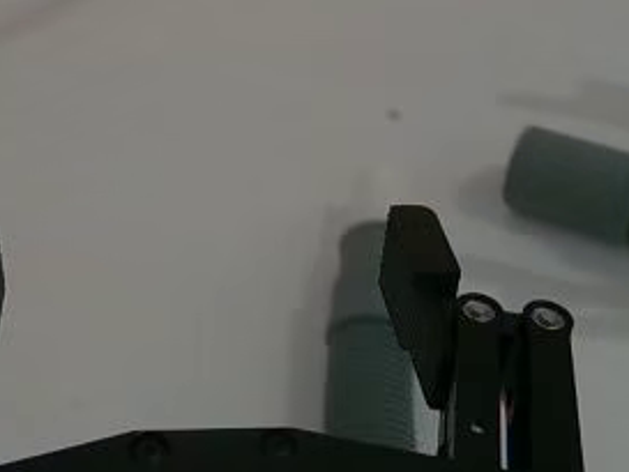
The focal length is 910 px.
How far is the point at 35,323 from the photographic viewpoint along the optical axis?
0.27 metres

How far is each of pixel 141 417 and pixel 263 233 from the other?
76mm

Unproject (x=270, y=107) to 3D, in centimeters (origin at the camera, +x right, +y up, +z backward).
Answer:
(-1.7, 4.9, -34.1)

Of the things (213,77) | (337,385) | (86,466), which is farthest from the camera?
(213,77)

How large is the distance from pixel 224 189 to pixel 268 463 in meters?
0.21

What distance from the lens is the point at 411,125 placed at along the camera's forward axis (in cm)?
33.9

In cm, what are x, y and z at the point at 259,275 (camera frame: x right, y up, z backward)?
(-1.8, -1.2, -28.5)

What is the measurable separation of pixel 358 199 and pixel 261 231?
0.117ft

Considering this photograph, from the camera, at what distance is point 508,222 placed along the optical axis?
0.31 m

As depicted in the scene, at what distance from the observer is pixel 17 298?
272mm

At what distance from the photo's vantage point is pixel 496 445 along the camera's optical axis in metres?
0.12

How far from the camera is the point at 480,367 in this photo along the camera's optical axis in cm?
13.2

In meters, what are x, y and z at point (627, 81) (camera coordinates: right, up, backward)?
(0.117, 0.059, -0.362)

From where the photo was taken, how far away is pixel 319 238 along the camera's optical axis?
29.8 cm

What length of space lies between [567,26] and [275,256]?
17.7 centimetres

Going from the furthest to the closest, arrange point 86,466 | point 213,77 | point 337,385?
point 213,77, point 337,385, point 86,466

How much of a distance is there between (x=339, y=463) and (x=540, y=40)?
30.5 centimetres

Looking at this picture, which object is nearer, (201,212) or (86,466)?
(86,466)

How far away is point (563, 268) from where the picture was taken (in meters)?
0.30

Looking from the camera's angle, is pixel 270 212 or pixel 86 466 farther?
pixel 270 212

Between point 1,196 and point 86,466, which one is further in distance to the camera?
point 1,196

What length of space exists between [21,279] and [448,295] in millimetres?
171

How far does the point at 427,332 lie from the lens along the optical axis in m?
0.14
